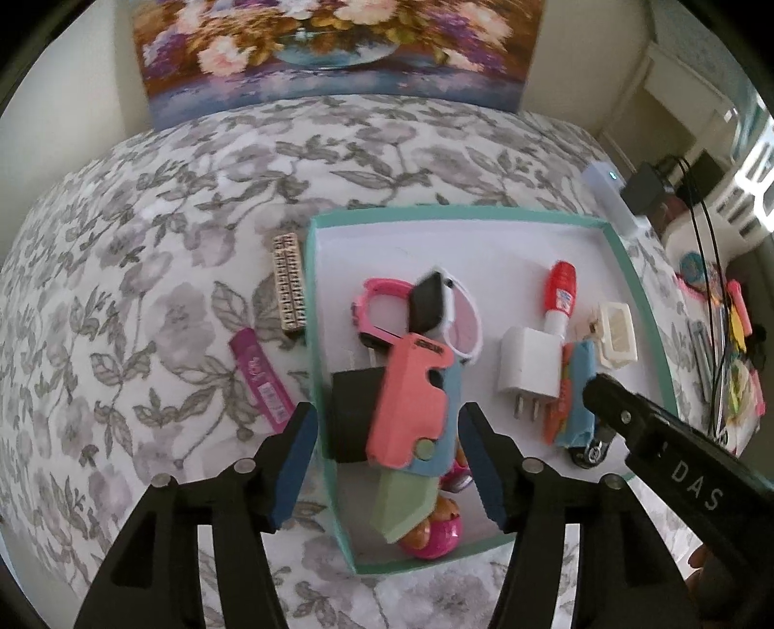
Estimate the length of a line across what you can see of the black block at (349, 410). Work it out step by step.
Physical size ≈ 5.2 cm
Edges: (339, 463), (358, 369)
Size in pixels = √((358 − 339)² + (463 − 369)²) = 96 px
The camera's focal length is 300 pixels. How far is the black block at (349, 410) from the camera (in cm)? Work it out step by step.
Depth = focal length × physical size ÷ size in pixels = 300 × 5.2 ÷ 96 = 16.2 cm
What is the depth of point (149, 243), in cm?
21.7
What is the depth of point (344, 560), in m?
0.147
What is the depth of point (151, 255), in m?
0.213
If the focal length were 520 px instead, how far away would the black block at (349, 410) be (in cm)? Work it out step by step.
Depth = focal length × physical size ÷ size in pixels = 520 × 5.2 ÷ 96 = 28.2 cm
